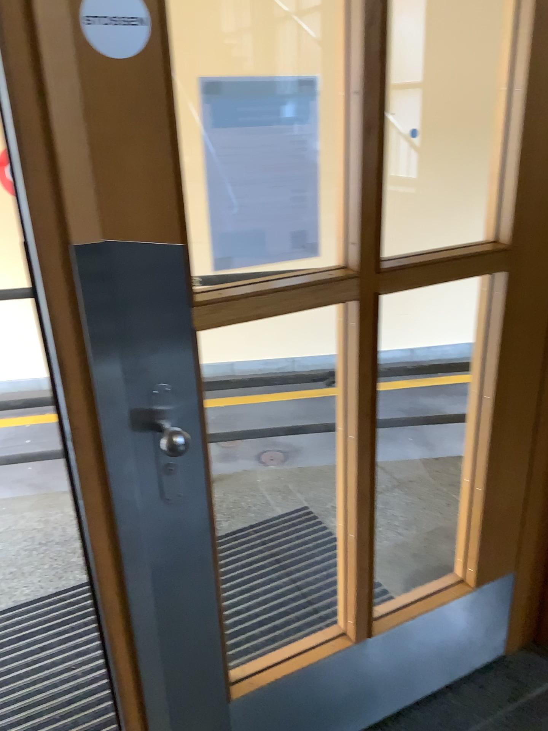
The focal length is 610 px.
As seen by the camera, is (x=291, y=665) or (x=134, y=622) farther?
(x=291, y=665)

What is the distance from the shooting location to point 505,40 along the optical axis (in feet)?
3.84

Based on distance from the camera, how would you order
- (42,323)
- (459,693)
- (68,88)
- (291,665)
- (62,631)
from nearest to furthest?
(68,88) → (42,323) → (291,665) → (459,693) → (62,631)

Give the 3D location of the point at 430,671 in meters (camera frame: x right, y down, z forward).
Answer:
(0.43, 0.85, 1.65)

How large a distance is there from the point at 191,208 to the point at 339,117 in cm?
32

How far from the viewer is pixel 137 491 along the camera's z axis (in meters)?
1.06

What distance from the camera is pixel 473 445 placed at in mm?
1482

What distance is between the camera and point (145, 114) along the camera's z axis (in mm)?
873

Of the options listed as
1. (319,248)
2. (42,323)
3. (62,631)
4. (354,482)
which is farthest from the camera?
(62,631)

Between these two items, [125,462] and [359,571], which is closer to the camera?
[125,462]

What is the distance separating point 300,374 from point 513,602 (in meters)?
1.19

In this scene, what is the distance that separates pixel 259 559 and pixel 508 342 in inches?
50.0

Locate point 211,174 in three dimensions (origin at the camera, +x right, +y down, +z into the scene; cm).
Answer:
(-10, -30, 99)

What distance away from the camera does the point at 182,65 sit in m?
0.90

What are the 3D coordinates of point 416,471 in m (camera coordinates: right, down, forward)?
(0.64, 0.51, 2.72)

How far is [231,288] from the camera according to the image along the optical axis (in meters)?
1.05

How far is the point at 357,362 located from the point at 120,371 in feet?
1.54

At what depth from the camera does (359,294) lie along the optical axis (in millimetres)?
1141

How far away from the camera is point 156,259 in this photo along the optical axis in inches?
37.2

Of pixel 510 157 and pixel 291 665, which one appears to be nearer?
pixel 510 157

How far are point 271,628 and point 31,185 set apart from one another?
1.57m

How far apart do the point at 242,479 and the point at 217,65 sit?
2085mm

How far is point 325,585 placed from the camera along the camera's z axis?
6.78 ft
